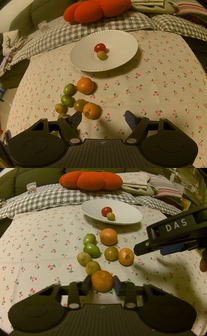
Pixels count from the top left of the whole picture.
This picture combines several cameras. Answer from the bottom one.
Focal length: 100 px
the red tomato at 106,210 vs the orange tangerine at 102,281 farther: red tomato
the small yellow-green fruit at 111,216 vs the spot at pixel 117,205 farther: spot at pixel 117,205
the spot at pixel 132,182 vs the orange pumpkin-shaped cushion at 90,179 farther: spot at pixel 132,182
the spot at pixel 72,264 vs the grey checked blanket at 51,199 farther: grey checked blanket at 51,199
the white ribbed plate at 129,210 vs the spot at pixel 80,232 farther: white ribbed plate at 129,210
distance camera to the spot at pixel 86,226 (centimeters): 26.8
